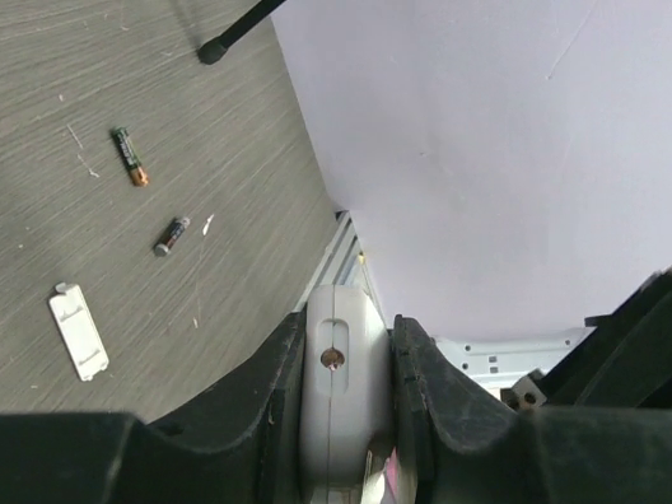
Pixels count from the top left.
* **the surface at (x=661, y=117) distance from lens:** 647 mm
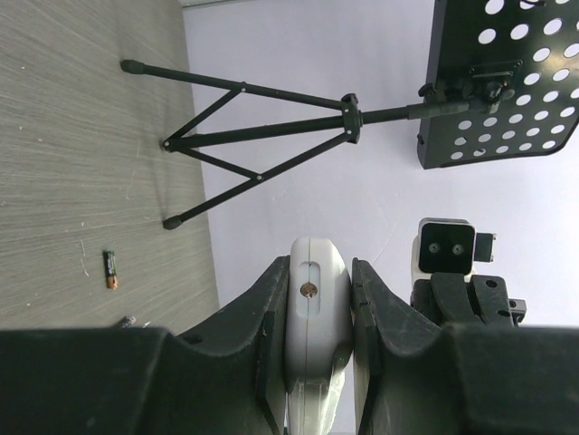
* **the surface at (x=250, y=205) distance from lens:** 814 mm
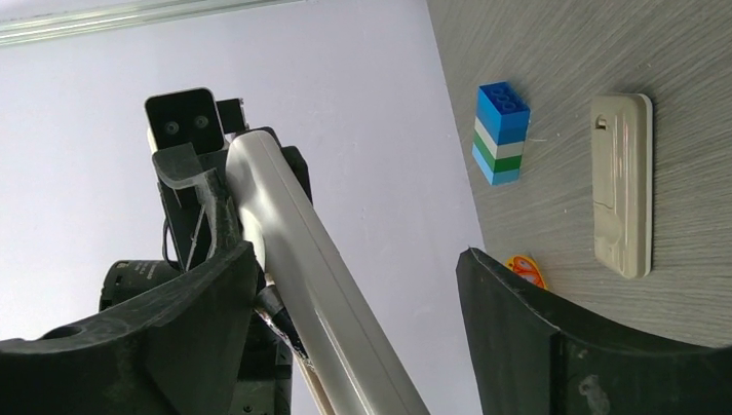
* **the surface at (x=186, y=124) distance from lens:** 279 mm
